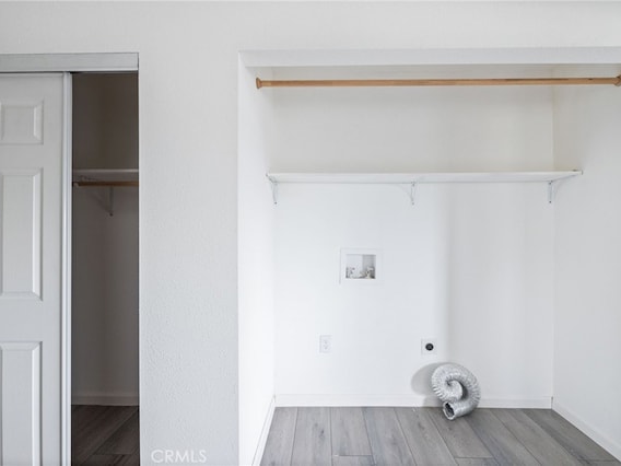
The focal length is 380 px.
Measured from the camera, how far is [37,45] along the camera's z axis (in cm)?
158

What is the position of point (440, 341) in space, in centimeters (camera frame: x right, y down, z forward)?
(88, 74, 260)

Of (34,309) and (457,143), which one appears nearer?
(34,309)

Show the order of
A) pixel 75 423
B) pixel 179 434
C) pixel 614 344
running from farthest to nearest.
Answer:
1. pixel 75 423
2. pixel 614 344
3. pixel 179 434

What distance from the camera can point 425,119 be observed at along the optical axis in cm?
261

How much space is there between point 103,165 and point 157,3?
148 cm

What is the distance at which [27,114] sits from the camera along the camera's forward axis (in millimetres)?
1613

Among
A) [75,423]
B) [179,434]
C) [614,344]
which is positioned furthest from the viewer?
[75,423]

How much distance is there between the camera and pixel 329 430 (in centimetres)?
227

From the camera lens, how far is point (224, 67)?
155 cm

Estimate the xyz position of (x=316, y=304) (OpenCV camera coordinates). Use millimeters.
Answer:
(42, 490, 2615)

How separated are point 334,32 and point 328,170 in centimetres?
113

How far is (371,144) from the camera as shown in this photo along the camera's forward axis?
262cm

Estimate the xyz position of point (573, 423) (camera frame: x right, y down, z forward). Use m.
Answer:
(1.62, 1.17, 2.33)

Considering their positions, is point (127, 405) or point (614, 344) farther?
point (127, 405)

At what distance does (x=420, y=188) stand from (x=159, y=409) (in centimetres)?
200

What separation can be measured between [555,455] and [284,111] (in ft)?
8.45

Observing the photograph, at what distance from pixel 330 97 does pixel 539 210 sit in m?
1.61

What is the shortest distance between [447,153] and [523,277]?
0.98 meters

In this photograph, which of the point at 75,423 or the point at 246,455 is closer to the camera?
the point at 246,455

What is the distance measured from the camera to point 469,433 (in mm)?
2226

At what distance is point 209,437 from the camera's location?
1538 mm

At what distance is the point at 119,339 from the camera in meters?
2.66
